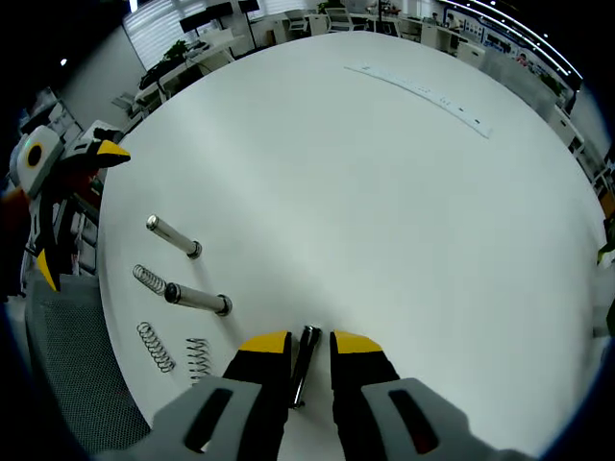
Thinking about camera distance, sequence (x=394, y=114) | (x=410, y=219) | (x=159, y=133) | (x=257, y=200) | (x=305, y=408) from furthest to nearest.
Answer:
(x=159, y=133), (x=394, y=114), (x=257, y=200), (x=410, y=219), (x=305, y=408)

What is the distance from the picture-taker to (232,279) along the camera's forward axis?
0.487ft

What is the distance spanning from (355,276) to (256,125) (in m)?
0.223

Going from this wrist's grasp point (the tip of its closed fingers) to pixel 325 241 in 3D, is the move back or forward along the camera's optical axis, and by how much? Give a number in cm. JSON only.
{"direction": "forward", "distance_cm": 2.6}

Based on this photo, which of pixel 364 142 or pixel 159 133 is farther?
pixel 159 133

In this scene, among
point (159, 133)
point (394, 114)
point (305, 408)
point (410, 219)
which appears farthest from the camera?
point (159, 133)

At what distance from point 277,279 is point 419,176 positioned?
15.6 cm

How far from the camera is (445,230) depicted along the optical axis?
141 millimetres

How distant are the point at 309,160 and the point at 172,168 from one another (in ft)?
0.658

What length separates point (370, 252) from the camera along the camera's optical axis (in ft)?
0.470

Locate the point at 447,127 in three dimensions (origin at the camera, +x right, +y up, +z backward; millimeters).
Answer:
(179, 147, -193)

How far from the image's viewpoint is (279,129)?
21.8cm

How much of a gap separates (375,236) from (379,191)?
0.141 ft

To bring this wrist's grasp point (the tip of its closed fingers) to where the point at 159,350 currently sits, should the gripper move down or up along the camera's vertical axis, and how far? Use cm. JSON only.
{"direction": "down", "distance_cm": 4.1}

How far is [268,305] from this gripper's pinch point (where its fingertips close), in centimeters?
3.9

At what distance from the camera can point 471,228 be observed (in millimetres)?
138

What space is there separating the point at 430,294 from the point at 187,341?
0.195 metres

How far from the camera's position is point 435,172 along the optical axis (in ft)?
0.542

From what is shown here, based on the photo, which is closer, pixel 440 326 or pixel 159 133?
pixel 440 326

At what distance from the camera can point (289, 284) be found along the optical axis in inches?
5.58

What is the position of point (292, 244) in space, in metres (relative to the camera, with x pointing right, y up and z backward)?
(-0.015, -0.005, -0.154)

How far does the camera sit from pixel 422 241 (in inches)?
5.54

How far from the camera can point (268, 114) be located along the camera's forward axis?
0.237 metres

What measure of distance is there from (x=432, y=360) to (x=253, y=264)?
153 mm

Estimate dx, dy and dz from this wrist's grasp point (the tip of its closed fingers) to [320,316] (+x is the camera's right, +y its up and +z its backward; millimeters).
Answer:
(2, 9, -4)

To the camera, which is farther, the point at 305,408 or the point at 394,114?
the point at 394,114

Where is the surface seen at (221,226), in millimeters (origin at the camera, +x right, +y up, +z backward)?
(-82, 11, -170)
